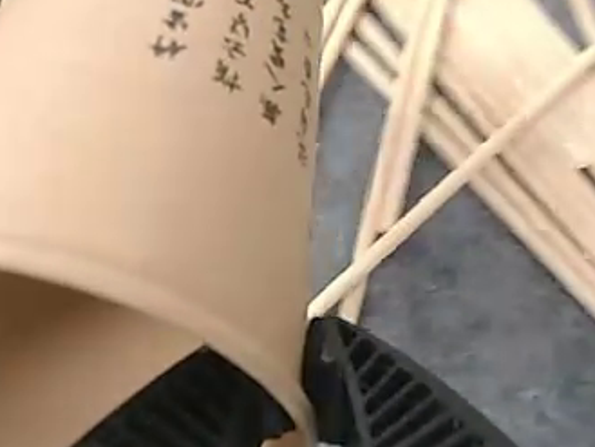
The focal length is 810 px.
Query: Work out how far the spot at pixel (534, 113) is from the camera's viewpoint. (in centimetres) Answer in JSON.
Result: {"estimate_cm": 27.1}
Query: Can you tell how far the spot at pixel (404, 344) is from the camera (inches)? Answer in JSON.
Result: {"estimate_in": 10.5}
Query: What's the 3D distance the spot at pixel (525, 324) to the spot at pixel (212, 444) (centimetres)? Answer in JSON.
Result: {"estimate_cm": 18.4}
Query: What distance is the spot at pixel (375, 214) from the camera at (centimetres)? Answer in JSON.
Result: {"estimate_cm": 26.8}
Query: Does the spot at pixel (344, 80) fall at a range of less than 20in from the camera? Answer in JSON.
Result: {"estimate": true}
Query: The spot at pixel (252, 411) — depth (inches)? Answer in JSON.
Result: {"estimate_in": 4.4}
